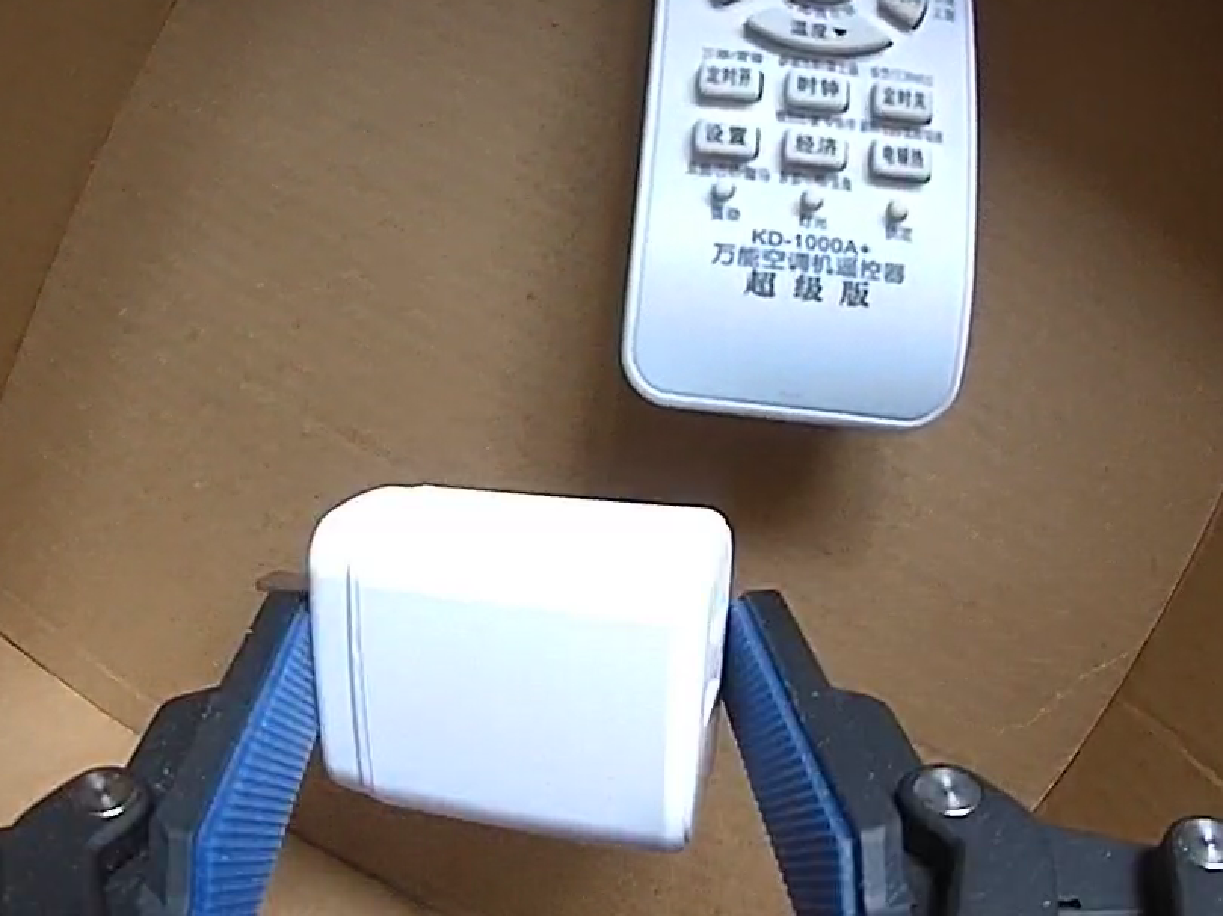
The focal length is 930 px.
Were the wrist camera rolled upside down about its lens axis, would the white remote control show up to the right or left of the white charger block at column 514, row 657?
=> left
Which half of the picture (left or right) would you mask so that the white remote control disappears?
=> right
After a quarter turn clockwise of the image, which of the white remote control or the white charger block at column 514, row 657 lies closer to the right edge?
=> the white remote control
